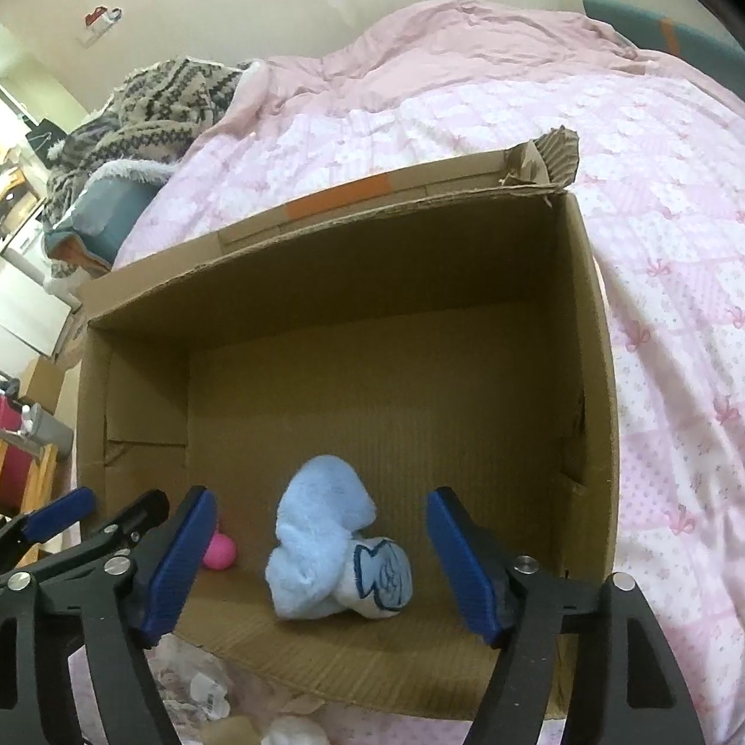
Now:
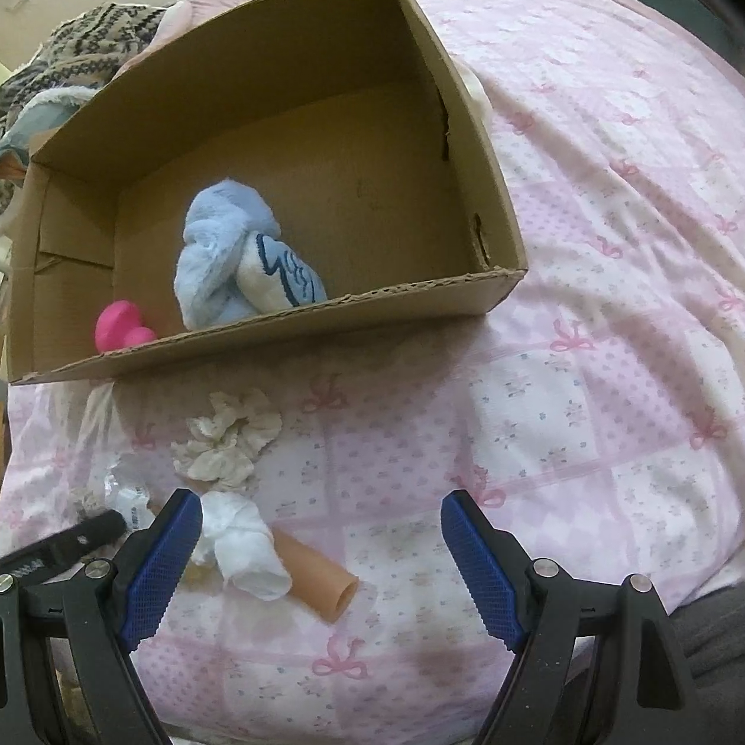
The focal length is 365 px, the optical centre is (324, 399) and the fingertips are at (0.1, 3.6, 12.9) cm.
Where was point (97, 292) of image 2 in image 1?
[170, 477]
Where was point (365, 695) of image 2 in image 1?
out of view
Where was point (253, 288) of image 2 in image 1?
[346, 604]
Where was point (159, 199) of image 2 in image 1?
[236, 390]
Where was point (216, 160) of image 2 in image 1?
[302, 366]
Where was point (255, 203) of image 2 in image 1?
[352, 492]
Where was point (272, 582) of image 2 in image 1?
out of view
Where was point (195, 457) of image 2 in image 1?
[274, 695]
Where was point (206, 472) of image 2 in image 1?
[284, 708]
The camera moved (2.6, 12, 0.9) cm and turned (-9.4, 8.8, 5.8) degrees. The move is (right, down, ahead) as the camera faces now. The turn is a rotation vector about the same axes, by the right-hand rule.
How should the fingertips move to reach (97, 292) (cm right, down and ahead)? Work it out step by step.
In image 1: (170, 477)
Lens distortion: too large to triangulate
Estimated depth ≈ 25.0 cm
Right of the camera ≈ -18.7 cm
Down from the camera ≈ -8.8 cm
Offset = (right, down, depth) − fingertips = (-18.7, -8.8, 25.0) − (0.1, 3.6, 12.9) = (-18.8, -12.4, 12.1) cm
If I closed now, would that point be between the fingertips? no
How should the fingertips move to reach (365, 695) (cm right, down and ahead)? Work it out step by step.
In image 1: out of view, so can't triangulate
Estimated depth ≈ 11.6 cm
Right of the camera ≈ 1.8 cm
Down from the camera ≈ 12.5 cm
Offset = (right, down, depth) − fingertips = (1.8, 12.5, 11.6) − (0.1, 3.6, 12.9) = (1.7, 8.9, -1.3) cm
If I closed now, would that point be between the fingertips? no
